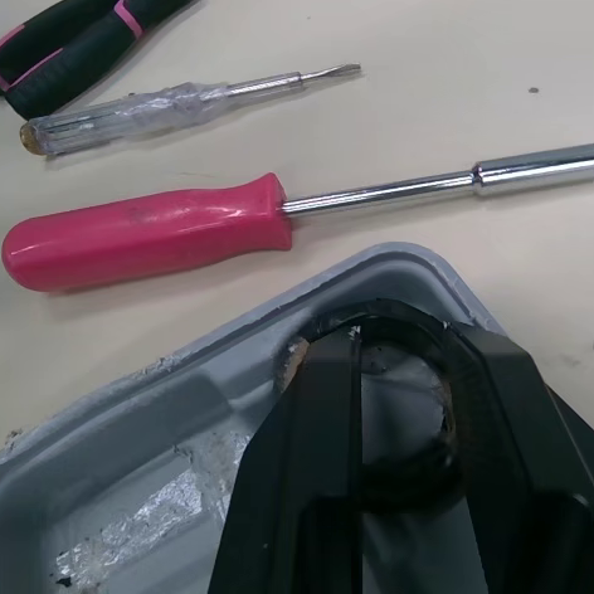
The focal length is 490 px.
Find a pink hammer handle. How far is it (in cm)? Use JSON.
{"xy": [168, 232], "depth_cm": 14.5}
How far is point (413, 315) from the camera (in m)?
0.107
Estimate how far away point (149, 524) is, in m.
0.113
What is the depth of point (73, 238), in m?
0.147
